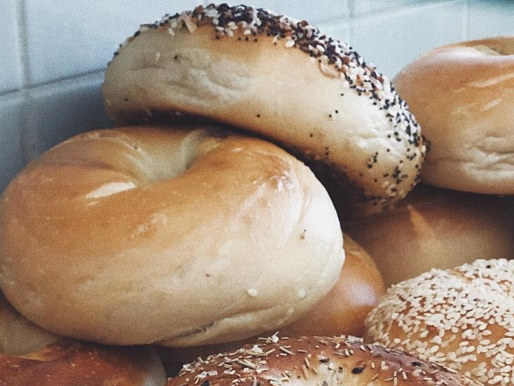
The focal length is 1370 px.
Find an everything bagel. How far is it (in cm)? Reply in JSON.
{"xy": [300, 87], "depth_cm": 43.9}
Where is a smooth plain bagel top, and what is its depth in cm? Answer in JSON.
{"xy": [166, 238], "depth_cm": 41.0}
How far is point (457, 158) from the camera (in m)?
0.512
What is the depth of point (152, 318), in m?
0.415
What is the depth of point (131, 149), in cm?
45.7
